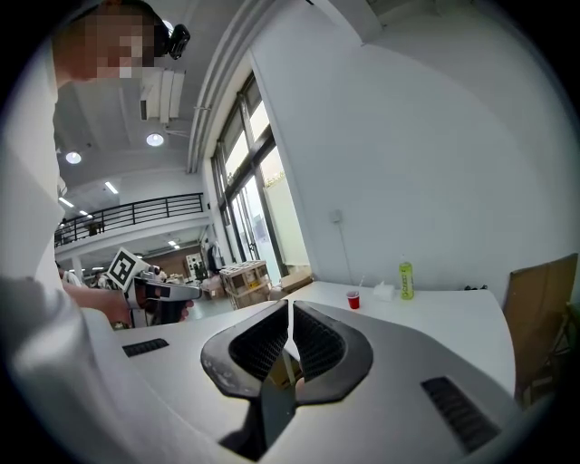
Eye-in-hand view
Give the depth of point (x=320, y=188) relative to the camera. Give it in mm.
990 millimeters

How far is point (x=320, y=188) from point (x=177, y=190) in mm?
5577 millimeters

Give an estimate of the distance between point (x=337, y=182) and point (x=371, y=220). Give it in mm.
337 millimeters

how far apart point (x=217, y=137) and point (x=362, y=273)
Give it in mm.
4903 millimeters

the depth at point (x=217, y=137) in mm?
3404 millimeters

Compare point (x=177, y=190) with point (x=362, y=273): which one is closer to the camera?
point (x=362, y=273)

Estimate depth: point (x=337, y=182). Give it in mm.
879 millimeters

please estimate depth for point (x=192, y=134)
Give it in mm.
3017 millimeters

